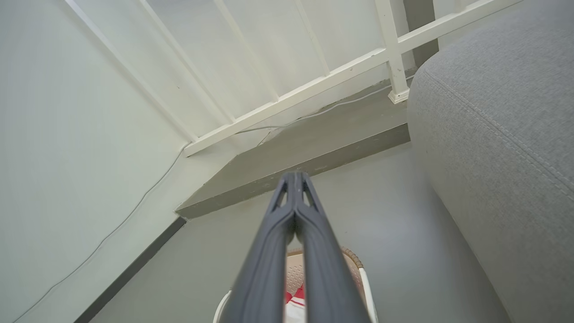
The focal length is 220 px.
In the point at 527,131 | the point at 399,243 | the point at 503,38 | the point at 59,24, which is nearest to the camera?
the point at 527,131

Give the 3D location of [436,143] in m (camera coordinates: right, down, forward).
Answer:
(0.226, -0.027, 0.330)

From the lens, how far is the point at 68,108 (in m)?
0.674

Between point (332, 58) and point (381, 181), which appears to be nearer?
point (381, 181)

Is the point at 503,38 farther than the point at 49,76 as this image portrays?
No

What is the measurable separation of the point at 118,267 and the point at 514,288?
116.6 cm

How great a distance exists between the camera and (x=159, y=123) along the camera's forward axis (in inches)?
33.08

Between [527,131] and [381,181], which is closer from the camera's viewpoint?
[527,131]

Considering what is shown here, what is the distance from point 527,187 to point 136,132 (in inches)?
39.20

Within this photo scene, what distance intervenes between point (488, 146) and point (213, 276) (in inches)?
29.35

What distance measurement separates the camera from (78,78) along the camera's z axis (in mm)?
672

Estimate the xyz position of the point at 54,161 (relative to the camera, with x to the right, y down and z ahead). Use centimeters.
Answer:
(-75.7, 0.1, 67.8)

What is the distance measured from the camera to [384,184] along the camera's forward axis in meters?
0.618

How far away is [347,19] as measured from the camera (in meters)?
0.752

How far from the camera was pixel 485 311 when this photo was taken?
1.111 ft

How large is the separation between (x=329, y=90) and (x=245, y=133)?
0.434 m

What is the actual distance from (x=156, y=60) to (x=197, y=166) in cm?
43.9

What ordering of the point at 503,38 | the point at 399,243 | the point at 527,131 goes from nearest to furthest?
the point at 527,131 < the point at 503,38 < the point at 399,243

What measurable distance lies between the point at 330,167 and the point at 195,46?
2.270ft

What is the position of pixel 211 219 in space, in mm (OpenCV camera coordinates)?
(-311, 242, 903)

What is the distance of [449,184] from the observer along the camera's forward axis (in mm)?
324

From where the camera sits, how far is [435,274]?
16.20 inches

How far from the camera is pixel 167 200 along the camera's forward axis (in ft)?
3.033
